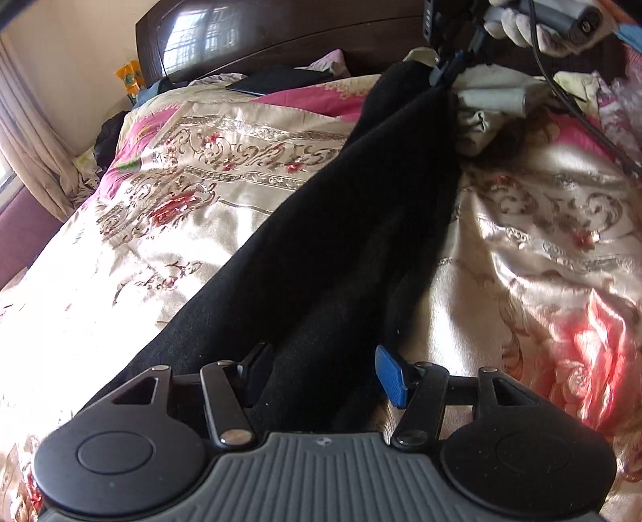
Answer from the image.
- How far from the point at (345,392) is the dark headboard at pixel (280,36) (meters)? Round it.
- About 0.84 meters.
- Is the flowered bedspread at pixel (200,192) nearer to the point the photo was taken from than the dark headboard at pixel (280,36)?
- Yes
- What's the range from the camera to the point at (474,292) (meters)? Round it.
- 0.19 meters.
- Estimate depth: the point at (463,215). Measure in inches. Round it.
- About 9 inches from the camera.
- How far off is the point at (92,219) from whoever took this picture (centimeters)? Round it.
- 54 centimeters from the camera.
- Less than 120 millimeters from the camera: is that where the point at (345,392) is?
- No
